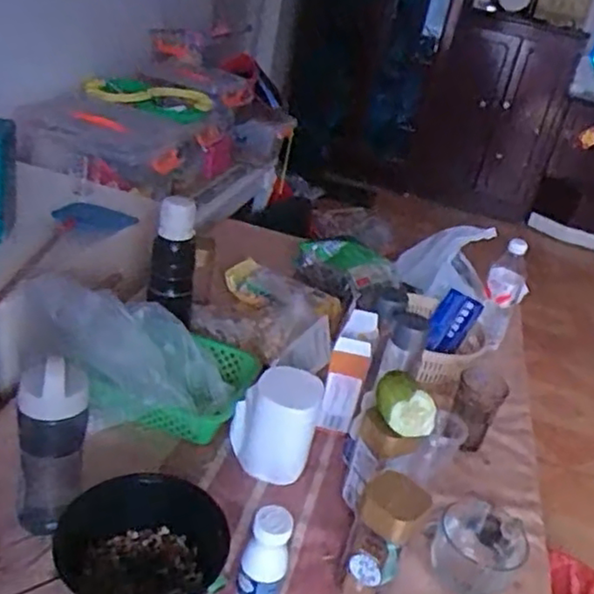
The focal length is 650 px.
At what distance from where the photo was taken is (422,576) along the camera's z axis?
766 mm

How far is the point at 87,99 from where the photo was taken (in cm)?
151.5

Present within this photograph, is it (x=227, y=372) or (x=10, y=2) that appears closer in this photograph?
(x=227, y=372)

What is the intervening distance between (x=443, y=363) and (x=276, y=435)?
0.393 m

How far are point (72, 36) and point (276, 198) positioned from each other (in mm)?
875

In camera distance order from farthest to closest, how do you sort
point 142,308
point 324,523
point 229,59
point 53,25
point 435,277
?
point 229,59
point 53,25
point 435,277
point 142,308
point 324,523

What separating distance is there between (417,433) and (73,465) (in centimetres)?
38.0

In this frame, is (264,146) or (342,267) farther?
(264,146)

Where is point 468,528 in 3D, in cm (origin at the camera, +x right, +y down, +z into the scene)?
(21.1, 28.3, 79.9)

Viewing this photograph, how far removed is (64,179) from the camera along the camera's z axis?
1.377m

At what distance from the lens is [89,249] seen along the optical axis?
1.125 m

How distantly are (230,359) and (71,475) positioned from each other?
1.093 ft

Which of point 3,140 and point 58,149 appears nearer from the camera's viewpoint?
point 3,140

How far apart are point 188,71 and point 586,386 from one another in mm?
1534

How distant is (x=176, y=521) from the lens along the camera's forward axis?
2.396 ft

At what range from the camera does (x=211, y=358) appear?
3.267ft

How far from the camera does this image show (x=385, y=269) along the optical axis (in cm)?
129.9

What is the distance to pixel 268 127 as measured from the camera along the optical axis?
1.977 m

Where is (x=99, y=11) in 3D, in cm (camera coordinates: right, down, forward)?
(-48.6, -70.4, 160.4)

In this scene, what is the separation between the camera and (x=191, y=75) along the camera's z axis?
1.802 meters

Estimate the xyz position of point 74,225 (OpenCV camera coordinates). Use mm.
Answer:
(-380, -123, 1123)

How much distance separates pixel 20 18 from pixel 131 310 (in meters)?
0.782

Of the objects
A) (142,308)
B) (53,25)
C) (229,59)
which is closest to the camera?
(142,308)
